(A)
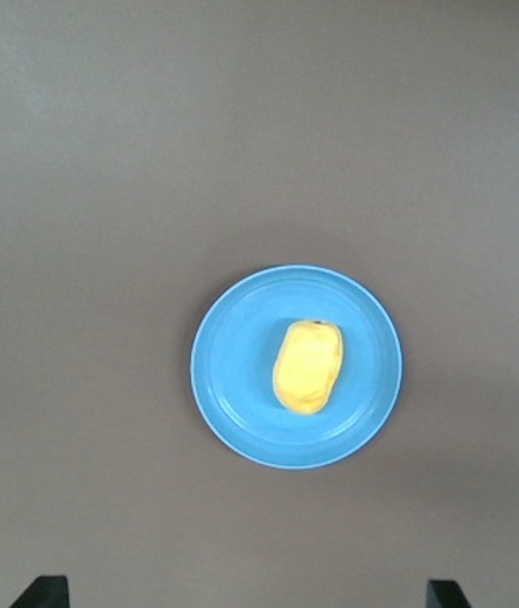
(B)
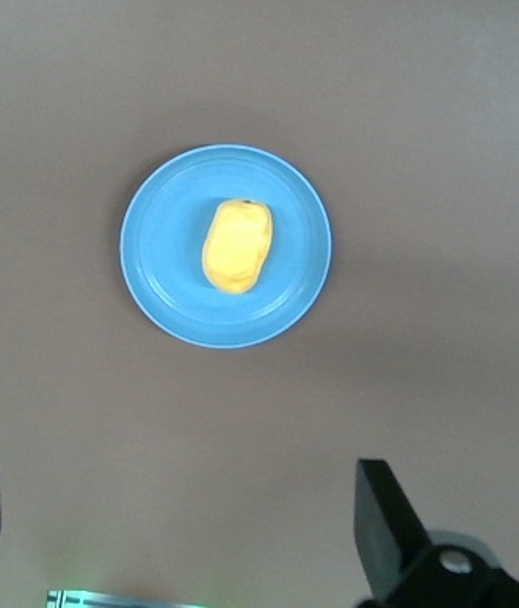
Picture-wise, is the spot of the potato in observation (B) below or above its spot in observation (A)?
Above.
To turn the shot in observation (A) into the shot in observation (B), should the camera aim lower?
Yes.
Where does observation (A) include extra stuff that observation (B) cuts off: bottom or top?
Top.
